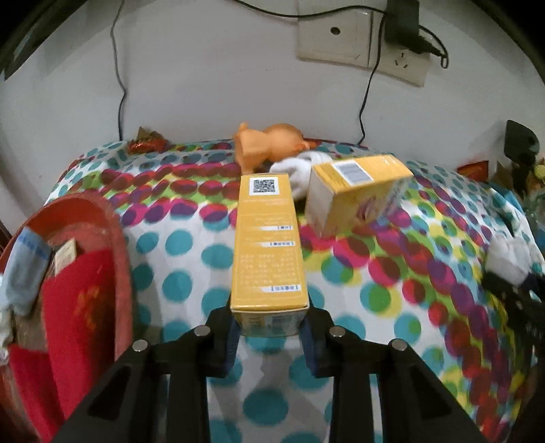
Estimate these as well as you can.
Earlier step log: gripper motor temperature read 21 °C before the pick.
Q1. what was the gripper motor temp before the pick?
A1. It read 21 °C.

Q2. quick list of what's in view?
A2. Yellow boxes, an orange-brown object, white items, a round container with red and grey things in it, a black gripper, cables and a dotted table cover.

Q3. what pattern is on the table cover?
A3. Multicoloured polka dots on white

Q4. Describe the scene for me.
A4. A black gripper is holding or hovering at a long yellow box over a table with a colourful polka-dot cover. Behind it are another yellow and white box, an orange-brown object and something white, with a round reddish-brown container of items on the left. A pale wall with cables and an outlet plate is at the back.

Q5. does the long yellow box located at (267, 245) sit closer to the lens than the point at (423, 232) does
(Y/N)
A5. Y

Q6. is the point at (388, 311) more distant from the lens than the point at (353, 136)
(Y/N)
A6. N

